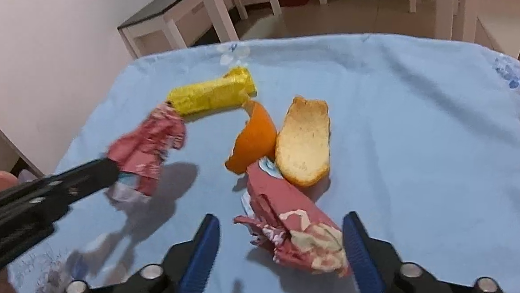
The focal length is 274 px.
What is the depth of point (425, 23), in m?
1.148
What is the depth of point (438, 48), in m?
0.211
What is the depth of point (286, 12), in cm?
155.2
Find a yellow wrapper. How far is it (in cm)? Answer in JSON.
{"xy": [211, 93], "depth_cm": 24.7}
